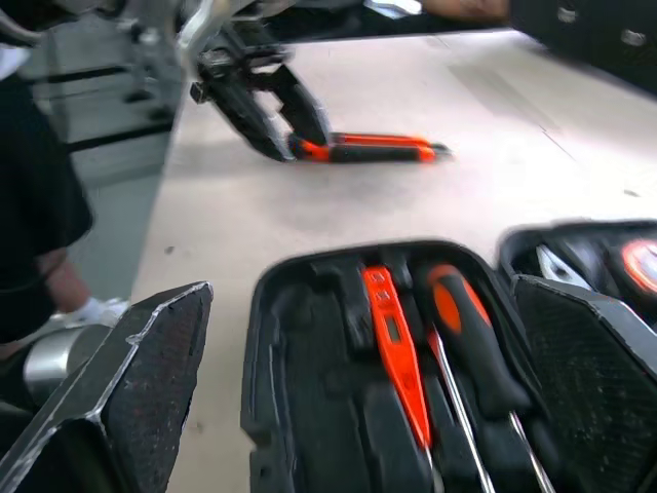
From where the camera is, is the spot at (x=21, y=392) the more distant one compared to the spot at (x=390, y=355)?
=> Yep
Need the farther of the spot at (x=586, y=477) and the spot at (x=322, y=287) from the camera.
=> spot at (x=322, y=287)
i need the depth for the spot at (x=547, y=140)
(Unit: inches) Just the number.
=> 14.8
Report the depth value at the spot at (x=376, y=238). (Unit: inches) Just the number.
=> 11.5
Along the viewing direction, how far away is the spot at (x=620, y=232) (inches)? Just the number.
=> 9.7
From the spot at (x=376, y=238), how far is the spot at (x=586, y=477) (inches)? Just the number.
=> 8.9
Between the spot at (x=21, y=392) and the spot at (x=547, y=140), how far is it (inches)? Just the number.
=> 20.3
